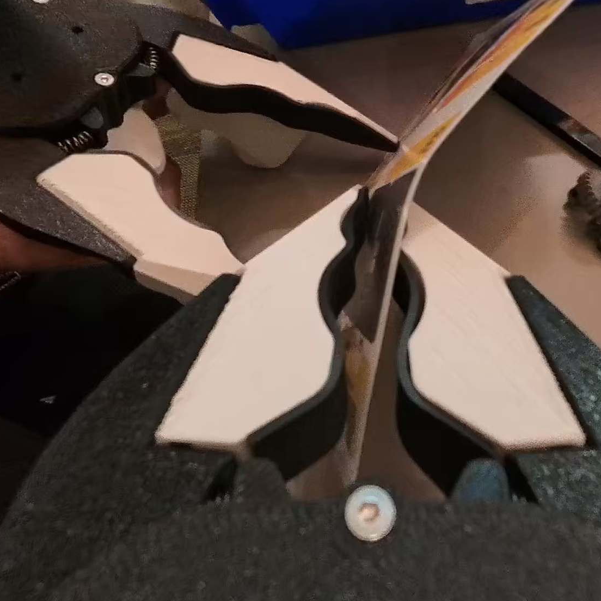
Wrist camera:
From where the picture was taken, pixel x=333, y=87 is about 23.2 cm away.
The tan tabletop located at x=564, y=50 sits 18.6 cm from the camera.
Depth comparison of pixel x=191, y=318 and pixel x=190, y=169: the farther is pixel x=190, y=169.
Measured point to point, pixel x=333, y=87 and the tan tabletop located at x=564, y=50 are 12.4 cm apart.
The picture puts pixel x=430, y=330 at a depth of 8.1 cm.
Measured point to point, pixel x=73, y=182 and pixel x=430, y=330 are 12.4 cm apart.
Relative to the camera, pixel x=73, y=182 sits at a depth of 14.9 cm.
